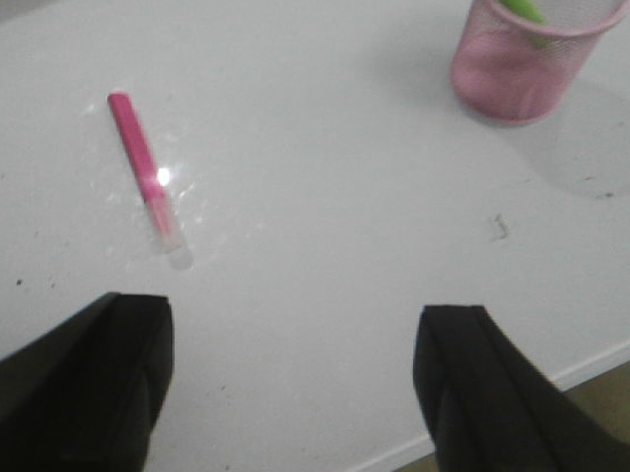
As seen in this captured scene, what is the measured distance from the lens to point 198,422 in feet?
1.08

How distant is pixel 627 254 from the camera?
36.0 cm

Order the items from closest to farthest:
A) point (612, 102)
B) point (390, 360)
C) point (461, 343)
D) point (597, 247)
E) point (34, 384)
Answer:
point (34, 384), point (461, 343), point (390, 360), point (597, 247), point (612, 102)

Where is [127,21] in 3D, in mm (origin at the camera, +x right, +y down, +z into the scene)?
(-150, -172, 440)

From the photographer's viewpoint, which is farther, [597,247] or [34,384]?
[597,247]

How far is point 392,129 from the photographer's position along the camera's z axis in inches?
15.63

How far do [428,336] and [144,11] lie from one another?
42.3 centimetres

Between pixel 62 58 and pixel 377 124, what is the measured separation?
0.25 metres

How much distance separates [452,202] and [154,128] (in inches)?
8.56

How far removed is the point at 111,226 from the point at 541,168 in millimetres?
293

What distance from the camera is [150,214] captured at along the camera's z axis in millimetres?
377

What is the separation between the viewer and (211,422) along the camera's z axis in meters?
0.33

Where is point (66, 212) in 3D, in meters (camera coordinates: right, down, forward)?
(-0.169, -0.016, 0.379)

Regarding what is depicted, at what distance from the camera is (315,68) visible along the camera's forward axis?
0.42 metres

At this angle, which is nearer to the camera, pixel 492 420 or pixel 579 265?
pixel 492 420

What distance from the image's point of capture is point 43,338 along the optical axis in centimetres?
9.2

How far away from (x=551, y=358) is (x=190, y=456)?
8.53 inches

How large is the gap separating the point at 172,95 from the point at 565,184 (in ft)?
0.93

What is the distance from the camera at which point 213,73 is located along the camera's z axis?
0.42 metres

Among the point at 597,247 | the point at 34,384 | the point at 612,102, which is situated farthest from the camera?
the point at 612,102

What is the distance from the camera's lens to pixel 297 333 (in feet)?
1.14

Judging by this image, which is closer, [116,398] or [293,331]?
[116,398]

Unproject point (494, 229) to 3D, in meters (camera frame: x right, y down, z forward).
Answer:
(0.117, -0.004, 0.368)
